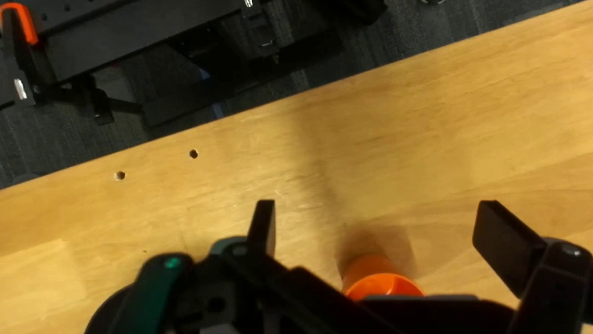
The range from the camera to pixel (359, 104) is 37.4 cm.
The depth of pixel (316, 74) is 108.4 cm.
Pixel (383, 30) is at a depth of 105.1 cm.
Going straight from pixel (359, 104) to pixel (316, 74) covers 73.8 cm.
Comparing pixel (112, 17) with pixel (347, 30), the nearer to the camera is pixel (112, 17).
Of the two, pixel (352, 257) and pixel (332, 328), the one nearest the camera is pixel (332, 328).
